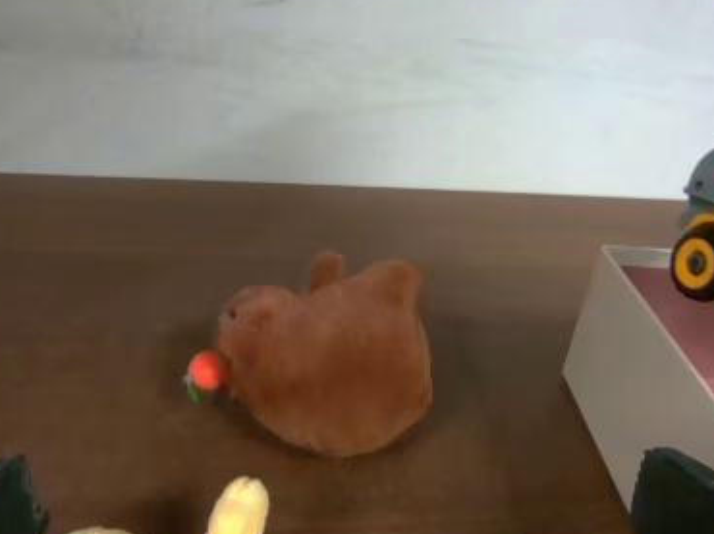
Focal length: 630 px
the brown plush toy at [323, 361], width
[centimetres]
11.0 centimetres
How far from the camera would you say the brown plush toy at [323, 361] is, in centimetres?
29.7 centimetres
